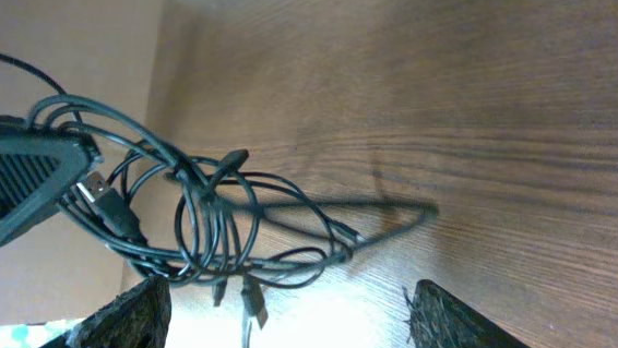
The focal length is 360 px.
Query: Which one is more in the foreground, the spot at (x=570, y=179) or the spot at (x=396, y=228)?
Result: spot at (x=570, y=179)
Query: I'm trying to tell which is farther from the camera, the spot at (x=408, y=180) or the spot at (x=473, y=195).
Result: spot at (x=408, y=180)
Query: Estimate the camera's range to the spot at (x=520, y=225). In meters, please.
Result: 0.180
Query: Has the spot at (x=346, y=163) got more than 0.1 m of space between it and the camera?
Result: yes
